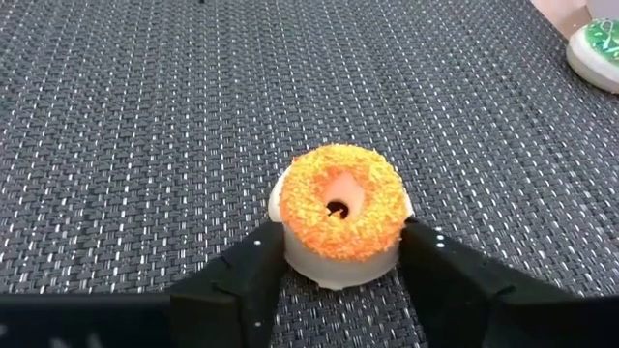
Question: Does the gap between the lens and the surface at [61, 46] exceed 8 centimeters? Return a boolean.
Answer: True

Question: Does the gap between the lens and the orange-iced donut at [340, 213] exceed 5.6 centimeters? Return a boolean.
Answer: True

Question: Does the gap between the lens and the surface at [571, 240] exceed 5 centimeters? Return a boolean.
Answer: True

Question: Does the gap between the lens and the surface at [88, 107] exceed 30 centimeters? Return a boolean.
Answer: False

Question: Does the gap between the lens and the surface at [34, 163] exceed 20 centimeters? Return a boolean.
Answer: False

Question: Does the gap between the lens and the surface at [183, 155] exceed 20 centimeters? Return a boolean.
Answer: False

